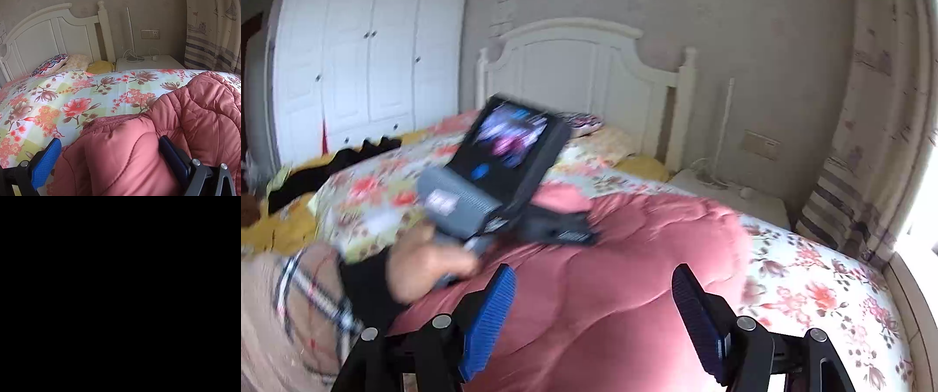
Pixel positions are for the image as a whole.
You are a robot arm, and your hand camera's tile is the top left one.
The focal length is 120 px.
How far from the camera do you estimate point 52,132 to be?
0.21m

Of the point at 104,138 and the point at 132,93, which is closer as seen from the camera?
the point at 104,138

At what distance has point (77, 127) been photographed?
0.22m

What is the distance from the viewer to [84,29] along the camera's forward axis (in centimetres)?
84.8

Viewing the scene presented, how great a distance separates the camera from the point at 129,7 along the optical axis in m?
0.77

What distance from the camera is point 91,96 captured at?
31.0 cm

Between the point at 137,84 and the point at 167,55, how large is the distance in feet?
2.81

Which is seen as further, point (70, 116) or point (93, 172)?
point (70, 116)

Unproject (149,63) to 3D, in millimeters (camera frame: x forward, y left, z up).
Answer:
(846, -224, 262)

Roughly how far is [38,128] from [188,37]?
3.313 feet

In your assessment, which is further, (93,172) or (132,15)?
(132,15)

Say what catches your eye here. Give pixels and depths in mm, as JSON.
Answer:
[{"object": "pink coat", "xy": [195, 114], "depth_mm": 99}, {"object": "bed", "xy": [34, 102], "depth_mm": 250}]

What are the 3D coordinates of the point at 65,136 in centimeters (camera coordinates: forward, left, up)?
(20.4, 10.7, -7.6)

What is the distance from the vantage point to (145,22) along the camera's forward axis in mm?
849

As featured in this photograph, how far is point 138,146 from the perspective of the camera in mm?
76

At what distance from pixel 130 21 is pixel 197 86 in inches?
35.54

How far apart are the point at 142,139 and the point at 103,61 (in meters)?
0.98

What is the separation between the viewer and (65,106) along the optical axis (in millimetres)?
277
